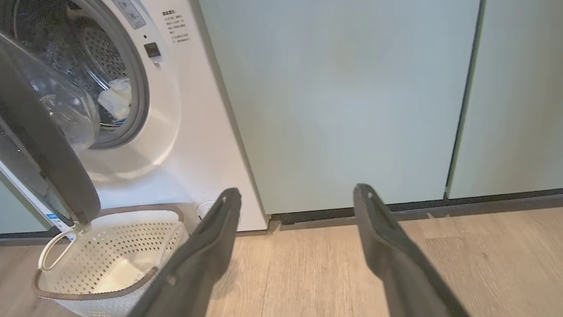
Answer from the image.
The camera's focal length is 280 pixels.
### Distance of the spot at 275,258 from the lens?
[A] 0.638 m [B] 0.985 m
A

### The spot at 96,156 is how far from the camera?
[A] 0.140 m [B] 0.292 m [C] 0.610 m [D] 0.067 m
C

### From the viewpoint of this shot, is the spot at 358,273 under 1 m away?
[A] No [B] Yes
B

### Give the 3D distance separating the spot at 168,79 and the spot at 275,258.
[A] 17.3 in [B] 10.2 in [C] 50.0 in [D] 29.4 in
A

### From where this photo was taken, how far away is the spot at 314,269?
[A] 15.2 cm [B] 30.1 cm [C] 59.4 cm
C

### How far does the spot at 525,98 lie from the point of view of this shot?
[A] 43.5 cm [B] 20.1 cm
A

